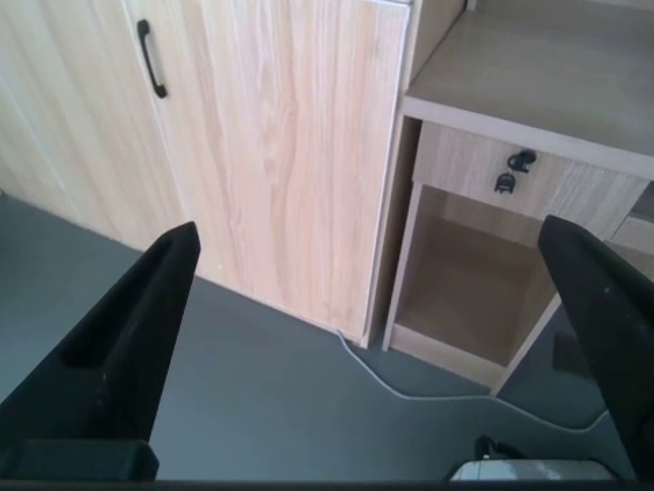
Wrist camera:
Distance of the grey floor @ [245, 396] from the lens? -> 104.2 centimeters
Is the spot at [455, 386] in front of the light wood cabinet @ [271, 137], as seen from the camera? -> no
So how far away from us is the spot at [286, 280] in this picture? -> 101.0 centimeters
